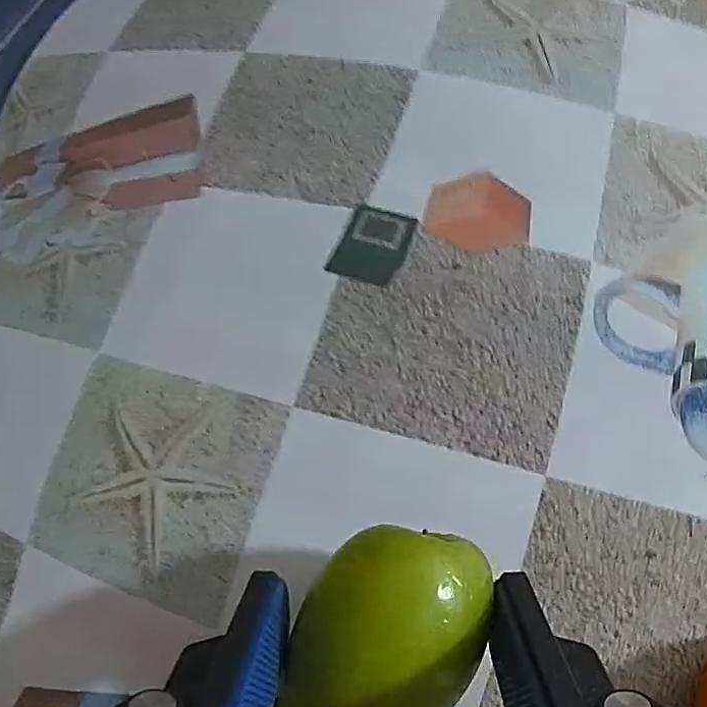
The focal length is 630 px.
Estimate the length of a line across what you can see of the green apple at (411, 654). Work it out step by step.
Real size ≈ 3.5 cm
Endpoints: (291, 631), (477, 667)
Size in pixels = √((477 - 291)² + (667 - 631)²) = 189 px
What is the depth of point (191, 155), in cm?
19.0
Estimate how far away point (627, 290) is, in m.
0.159
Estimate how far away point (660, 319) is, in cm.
15.5
